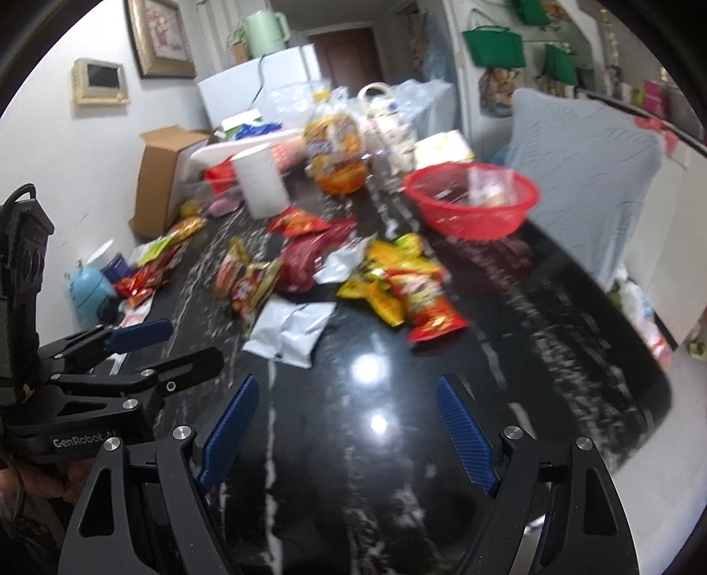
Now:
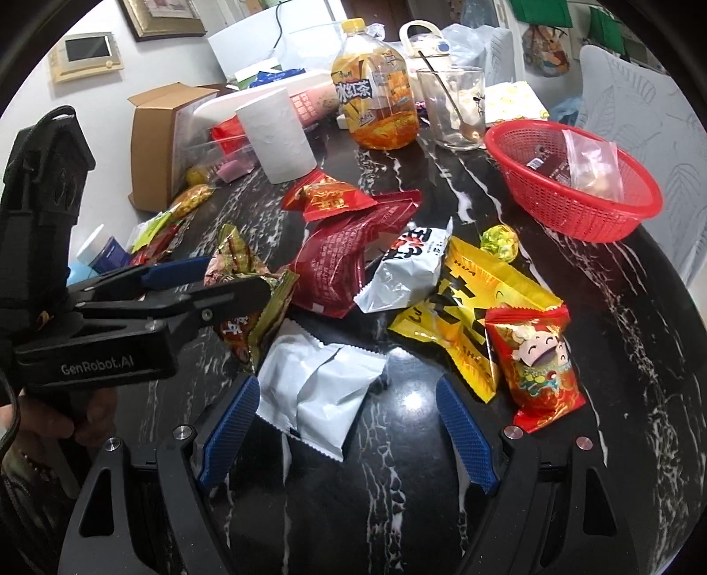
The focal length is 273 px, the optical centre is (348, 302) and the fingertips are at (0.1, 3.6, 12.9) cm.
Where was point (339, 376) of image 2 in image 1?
[306, 316]
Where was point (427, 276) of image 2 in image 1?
[355, 257]
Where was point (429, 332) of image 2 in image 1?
[360, 292]
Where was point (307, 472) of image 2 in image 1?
[287, 382]
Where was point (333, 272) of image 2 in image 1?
[303, 262]
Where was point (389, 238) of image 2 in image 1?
[337, 244]
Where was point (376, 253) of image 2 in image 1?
[328, 252]
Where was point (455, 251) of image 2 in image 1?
[374, 247]
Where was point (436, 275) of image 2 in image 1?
[360, 256]
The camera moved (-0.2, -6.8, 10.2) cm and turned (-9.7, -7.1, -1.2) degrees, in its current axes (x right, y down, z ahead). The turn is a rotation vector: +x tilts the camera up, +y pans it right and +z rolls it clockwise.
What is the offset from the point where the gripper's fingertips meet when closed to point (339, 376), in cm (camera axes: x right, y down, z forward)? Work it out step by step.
Match in image 1: (306, 316)
Lens distortion: small
Corrected for the turn = (306, 316) rotated by (9.7, 7.1, 1.2) degrees = (340, 269)
Disparity in y = 269 − 376 = -107 px
Pixels from centre = 269 − 302 = -33 px
Depth = (focal length × move down − pixels from centre × move ahead) ÷ disparity = (273 × (-6.8) − (-33) × 10.2) ÷ (-107) = (-1856.4 − (-336.6)) ÷ (-107) = -1519.8 ÷ (-107) = 14.2 cm
Right of the camera = (x − centre x) × depth ÷ focal length = (339 − 348) × 14.2 ÷ 273 = -0.5 cm
Down from the camera = (y − centre y) × depth ÷ focal length = (376 − 302) × 14.2 ÷ 273 = 3.8 cm
Offset = (right, down, depth) − fingertips = (-0.5, 3.8, 14.2) − (0.1, 3.6, 12.9) = (-0.6, 0.2, 1.3) cm
If I closed now, would that point be between the fingertips? maybe
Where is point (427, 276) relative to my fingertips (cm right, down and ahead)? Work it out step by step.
Match in image 1: (355, 257)
Lens distortion: small
Corrected for the turn = (355, 257) rotated by (9.7, 7.1, 1.2) degrees = (392, 207)
Disparity in y = 207 − 276 = -69 px
Pixels from centre = 207 − 302 = -95 px
Depth = (focal length × move down − pixels from centre × move ahead) ÷ disparity = (273 × (-6.8) − (-95) × 10.2) ÷ (-69) = (-1856.4 − (-969)) ÷ (-69) = -887.4 ÷ (-69) = 12.9 cm
Right of the camera ≈ 3.9 cm
Down from the camera ≈ -1.3 cm
Offset = (right, down, depth) − fingertips = (3.9, -1.3, 12.9) − (0.1, 3.6, 12.9) = (3.8, -4.9, 0.0) cm
If I closed now, would that point be between the fingertips? no
